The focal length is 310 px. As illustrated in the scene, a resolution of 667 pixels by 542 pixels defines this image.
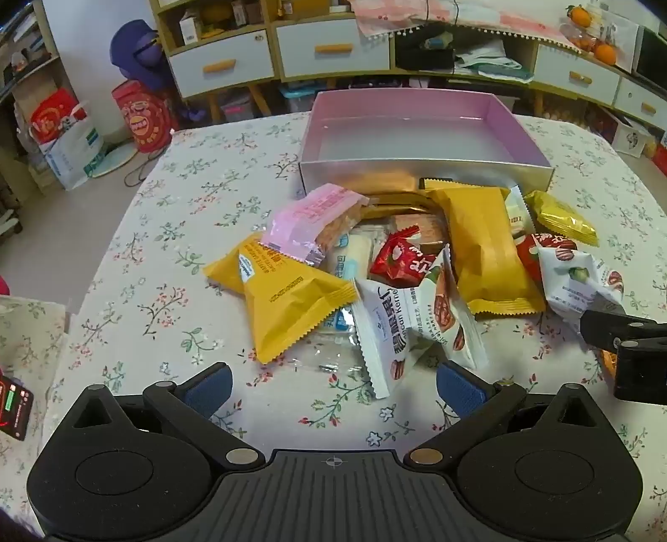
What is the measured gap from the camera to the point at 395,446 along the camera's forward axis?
0.162 meters

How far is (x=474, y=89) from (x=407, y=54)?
0.926 feet

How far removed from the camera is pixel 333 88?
0.988 metres

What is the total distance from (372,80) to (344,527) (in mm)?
1179

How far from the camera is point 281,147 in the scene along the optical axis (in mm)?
382

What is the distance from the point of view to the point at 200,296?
0.818 feet

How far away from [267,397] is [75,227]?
1279 mm

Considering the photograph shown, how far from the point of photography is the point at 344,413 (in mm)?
180

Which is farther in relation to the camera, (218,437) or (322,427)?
(322,427)

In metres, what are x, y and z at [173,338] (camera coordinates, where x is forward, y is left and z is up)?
(0.226, 0.129, -0.053)

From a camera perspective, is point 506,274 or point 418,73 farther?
point 418,73

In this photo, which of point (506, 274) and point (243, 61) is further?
point (243, 61)

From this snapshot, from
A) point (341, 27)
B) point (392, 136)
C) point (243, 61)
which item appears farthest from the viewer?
point (243, 61)

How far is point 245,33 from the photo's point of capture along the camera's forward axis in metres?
0.784

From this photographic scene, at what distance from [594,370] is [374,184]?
0.247 m

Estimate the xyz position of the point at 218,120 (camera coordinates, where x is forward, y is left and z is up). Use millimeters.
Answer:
(1086, 453, 601)

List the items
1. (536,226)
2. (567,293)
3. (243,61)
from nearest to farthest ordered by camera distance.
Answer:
(567,293) < (536,226) < (243,61)

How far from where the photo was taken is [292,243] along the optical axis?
0.202 meters

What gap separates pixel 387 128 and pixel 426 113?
0.233 ft

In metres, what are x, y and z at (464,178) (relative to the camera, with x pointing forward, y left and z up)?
(0.265, -0.121, 0.087)

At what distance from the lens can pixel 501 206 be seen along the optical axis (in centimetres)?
20.3

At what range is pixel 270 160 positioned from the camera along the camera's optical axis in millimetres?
364

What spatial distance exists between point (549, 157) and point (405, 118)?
21.1 cm
